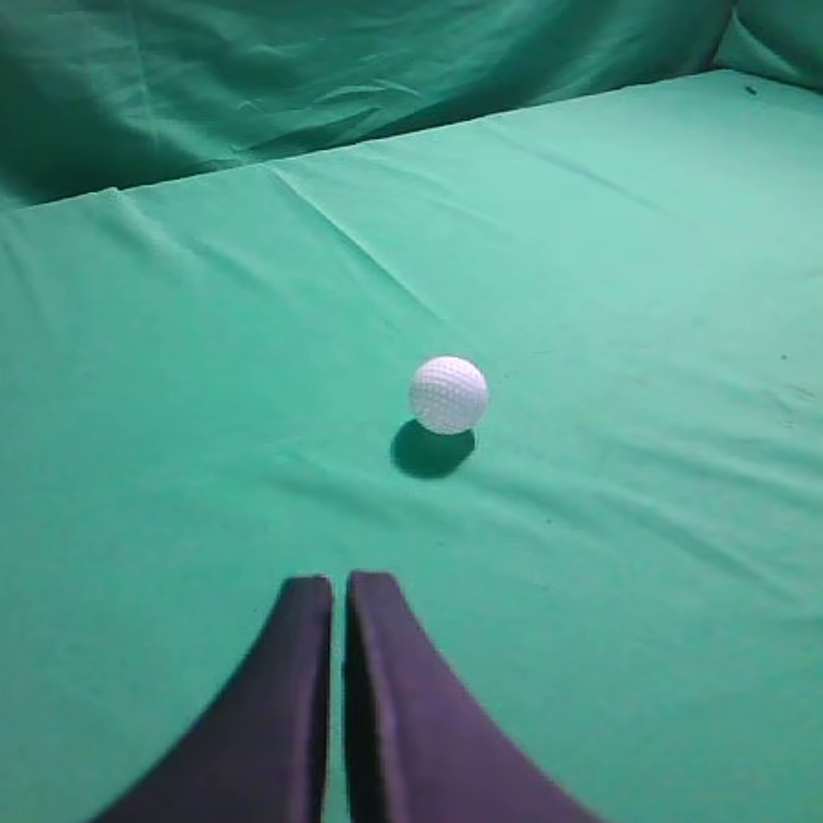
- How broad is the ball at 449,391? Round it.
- 0.04 meters
